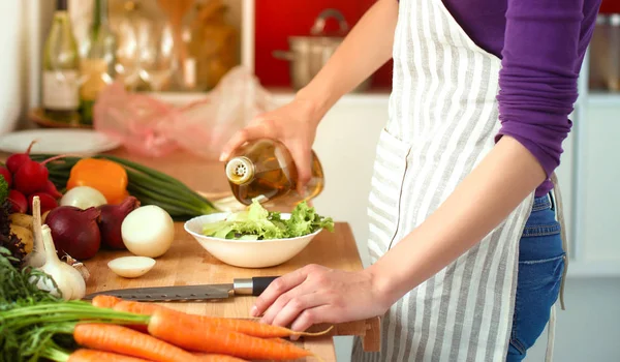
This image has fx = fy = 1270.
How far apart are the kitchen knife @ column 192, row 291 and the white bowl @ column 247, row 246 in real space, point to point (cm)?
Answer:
12.9 cm
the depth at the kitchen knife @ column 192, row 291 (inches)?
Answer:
61.3 in
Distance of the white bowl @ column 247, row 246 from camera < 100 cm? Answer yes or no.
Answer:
No
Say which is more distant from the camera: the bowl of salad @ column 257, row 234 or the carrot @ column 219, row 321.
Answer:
The bowl of salad
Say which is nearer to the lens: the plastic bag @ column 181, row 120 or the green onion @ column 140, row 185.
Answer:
The green onion
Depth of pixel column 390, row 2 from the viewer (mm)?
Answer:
1869 mm
